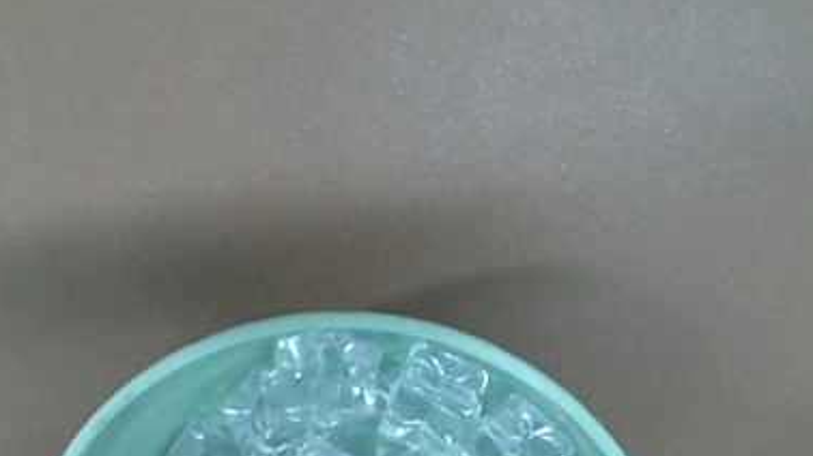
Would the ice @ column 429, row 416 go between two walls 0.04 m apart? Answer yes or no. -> yes
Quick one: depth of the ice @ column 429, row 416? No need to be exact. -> 18 cm
